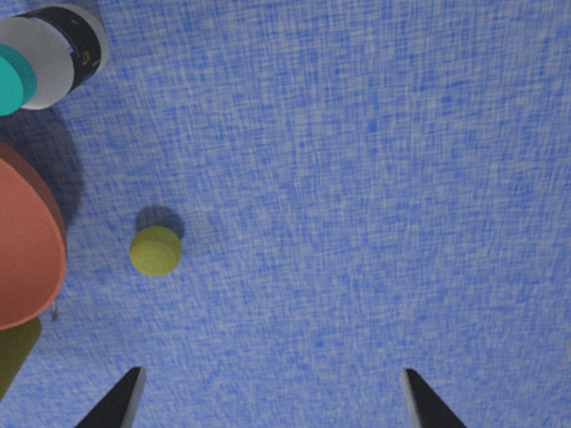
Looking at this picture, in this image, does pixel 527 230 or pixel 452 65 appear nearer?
pixel 452 65

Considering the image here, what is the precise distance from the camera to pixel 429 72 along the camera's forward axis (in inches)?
11.35

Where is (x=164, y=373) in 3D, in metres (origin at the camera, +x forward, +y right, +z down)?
(0.449, -0.127, 0.168)

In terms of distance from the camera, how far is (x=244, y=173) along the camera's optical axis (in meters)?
0.325

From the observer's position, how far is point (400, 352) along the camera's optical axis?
1.438 feet

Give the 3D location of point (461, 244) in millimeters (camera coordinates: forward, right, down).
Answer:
(366, 150, 26)

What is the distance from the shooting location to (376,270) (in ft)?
1.246

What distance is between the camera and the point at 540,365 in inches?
17.89

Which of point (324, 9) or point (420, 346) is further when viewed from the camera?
point (420, 346)

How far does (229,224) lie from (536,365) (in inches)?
14.28

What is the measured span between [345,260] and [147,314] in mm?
193

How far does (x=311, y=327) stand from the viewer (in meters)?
0.416

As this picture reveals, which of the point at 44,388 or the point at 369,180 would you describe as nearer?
the point at 369,180

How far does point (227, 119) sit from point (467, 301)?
278 millimetres

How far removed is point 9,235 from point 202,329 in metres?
0.185

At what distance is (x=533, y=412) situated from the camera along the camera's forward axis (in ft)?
1.638

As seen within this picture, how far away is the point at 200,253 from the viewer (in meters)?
0.365
